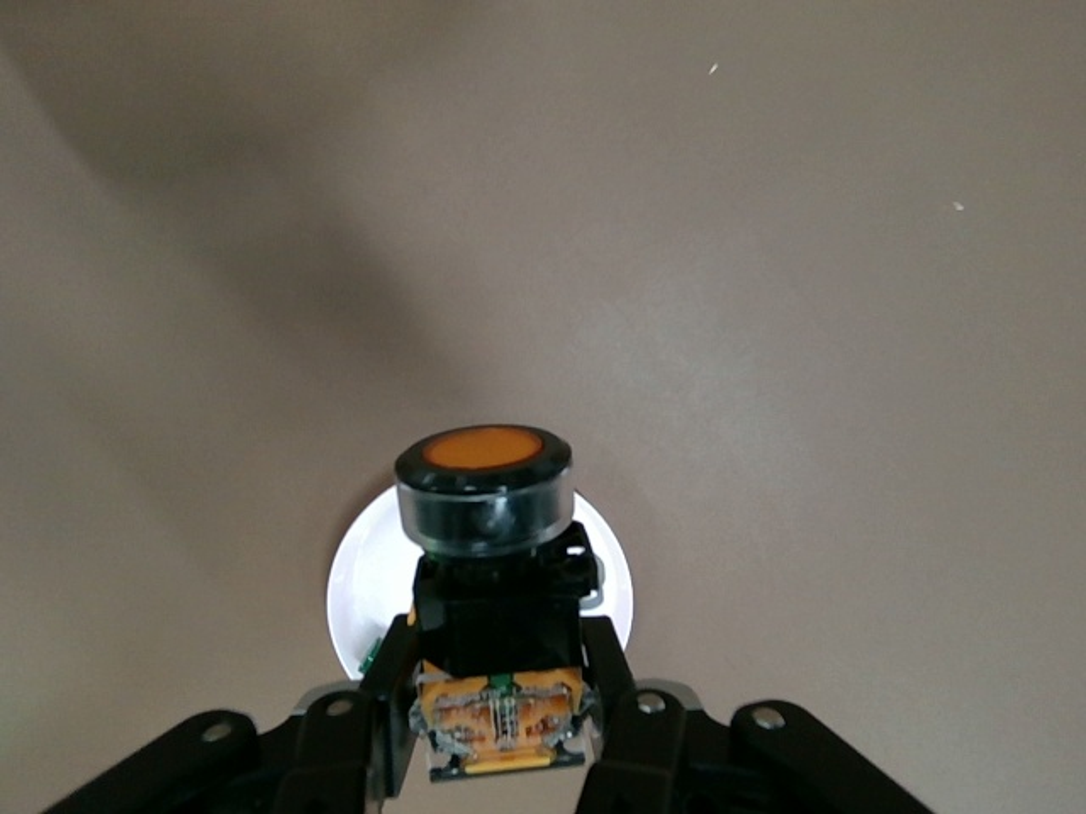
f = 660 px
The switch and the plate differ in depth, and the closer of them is the switch.
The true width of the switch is 35 mm.
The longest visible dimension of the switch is 71 mm.
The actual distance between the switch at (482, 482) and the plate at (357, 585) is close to 311 mm.
